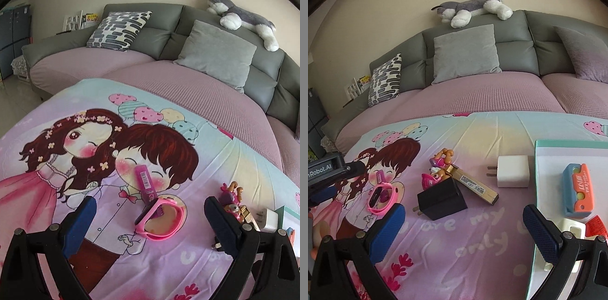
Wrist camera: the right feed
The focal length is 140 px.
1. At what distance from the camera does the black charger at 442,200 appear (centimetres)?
The depth is 14.8 centimetres.
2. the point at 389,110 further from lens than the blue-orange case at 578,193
yes
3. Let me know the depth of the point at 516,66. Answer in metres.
Approximately 0.683 metres.
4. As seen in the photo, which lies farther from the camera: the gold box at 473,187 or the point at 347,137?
It's the point at 347,137.
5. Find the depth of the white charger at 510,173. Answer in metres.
Estimated at 0.165 metres.
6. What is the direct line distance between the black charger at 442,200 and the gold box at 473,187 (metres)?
Straight line: 0.044 metres.
